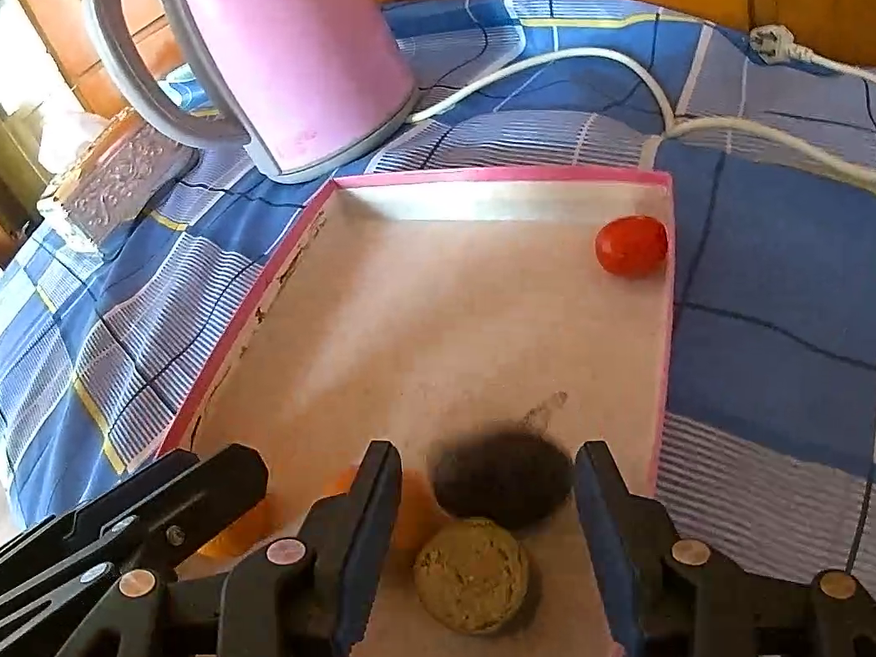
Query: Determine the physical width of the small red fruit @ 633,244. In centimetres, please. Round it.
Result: 3 centimetres
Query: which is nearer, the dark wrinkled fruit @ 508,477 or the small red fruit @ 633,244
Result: the dark wrinkled fruit
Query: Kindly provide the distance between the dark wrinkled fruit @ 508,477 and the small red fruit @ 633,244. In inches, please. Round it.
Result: 4 inches
